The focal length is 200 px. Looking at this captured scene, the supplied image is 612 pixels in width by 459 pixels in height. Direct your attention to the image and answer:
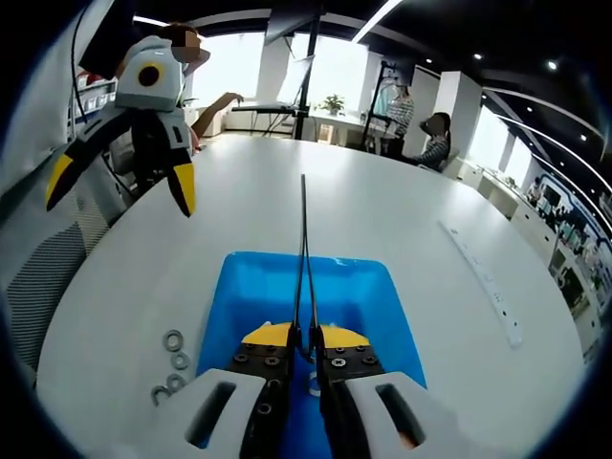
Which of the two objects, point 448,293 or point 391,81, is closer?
point 448,293

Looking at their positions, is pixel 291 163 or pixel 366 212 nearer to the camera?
pixel 366 212

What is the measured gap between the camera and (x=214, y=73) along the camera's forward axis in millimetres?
2825

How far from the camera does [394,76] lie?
1.279 m

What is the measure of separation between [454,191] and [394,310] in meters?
0.680

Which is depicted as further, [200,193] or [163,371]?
[200,193]

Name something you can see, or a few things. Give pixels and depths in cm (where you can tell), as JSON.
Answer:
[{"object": "tweezers", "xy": [303, 240]}, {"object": "container", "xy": [250, 287], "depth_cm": 15.0}]

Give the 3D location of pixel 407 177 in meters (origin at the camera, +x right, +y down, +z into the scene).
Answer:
(0.306, -0.172, 0.548)

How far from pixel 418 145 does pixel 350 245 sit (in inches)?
164.94

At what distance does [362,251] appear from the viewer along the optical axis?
243 mm

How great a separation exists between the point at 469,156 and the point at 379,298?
4.781 metres

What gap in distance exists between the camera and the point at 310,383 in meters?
0.113

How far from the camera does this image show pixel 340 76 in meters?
3.061

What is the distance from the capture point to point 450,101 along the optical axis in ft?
8.175

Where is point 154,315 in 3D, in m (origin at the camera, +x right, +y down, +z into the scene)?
(-0.134, 0.071, 0.128)

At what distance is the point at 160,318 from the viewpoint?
5.02 inches

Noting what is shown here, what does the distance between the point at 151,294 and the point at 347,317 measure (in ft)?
0.603

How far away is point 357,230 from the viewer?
275 millimetres
